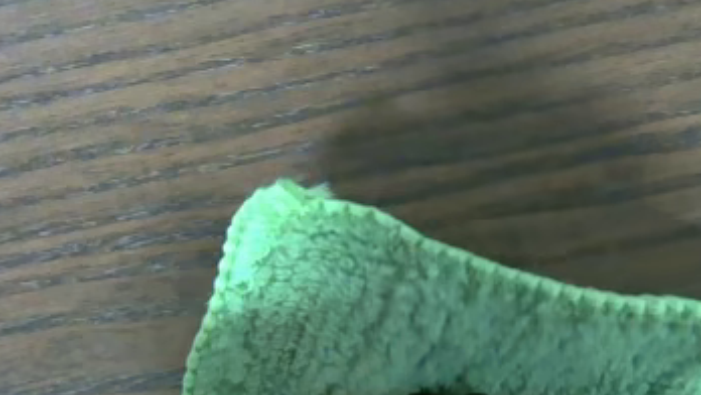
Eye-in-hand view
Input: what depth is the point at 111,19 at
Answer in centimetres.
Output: Around 12.2 centimetres
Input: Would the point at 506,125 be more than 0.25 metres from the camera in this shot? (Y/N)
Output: N
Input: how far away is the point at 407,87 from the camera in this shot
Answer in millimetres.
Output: Around 111 millimetres
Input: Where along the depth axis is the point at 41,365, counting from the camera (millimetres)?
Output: Around 110 millimetres
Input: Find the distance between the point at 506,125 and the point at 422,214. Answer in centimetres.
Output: Around 2.1 centimetres
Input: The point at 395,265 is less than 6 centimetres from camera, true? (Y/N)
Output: N
